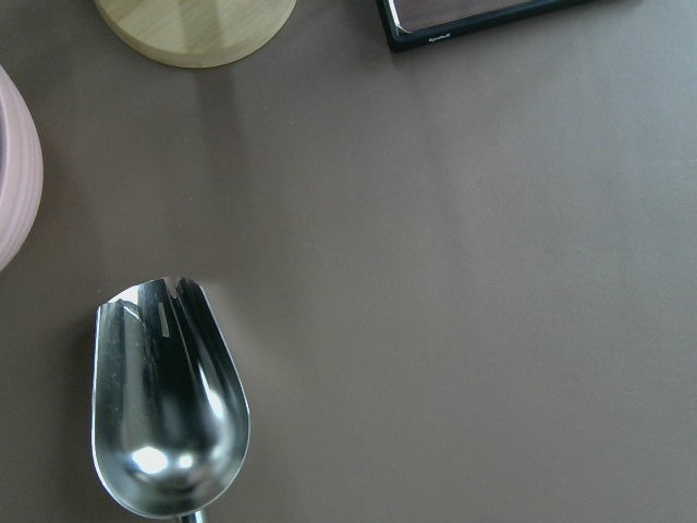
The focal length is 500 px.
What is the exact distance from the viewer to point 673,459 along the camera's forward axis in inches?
13.70

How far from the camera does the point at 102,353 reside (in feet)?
1.043

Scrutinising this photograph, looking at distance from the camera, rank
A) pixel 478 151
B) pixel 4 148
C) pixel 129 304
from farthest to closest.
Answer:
1. pixel 478 151
2. pixel 129 304
3. pixel 4 148

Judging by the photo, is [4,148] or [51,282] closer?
[4,148]

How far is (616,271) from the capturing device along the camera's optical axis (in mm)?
352

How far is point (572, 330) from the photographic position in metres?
0.350

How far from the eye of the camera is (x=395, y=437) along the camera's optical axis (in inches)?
13.51

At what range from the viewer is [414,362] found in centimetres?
34.6

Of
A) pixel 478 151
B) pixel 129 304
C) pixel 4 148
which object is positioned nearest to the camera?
pixel 4 148

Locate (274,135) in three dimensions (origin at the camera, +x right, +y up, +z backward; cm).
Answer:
(-5.2, 8.6, -34.9)

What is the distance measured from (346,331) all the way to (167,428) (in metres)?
0.129

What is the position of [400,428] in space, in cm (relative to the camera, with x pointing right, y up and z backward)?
(3.4, -11.5, -34.3)

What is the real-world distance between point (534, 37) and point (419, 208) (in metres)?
0.147

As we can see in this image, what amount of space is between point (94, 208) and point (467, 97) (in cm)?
26.9

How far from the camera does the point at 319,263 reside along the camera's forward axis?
1.137ft

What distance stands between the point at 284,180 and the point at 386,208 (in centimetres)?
7.3

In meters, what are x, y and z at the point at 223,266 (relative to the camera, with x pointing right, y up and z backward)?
(-0.086, -0.004, -0.345)

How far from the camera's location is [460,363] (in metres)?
0.347

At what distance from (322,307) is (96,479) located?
18.9 cm

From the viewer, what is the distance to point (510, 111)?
35.4cm

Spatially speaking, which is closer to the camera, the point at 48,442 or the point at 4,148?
the point at 4,148

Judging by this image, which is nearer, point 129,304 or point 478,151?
point 129,304

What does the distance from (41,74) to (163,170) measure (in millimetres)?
107
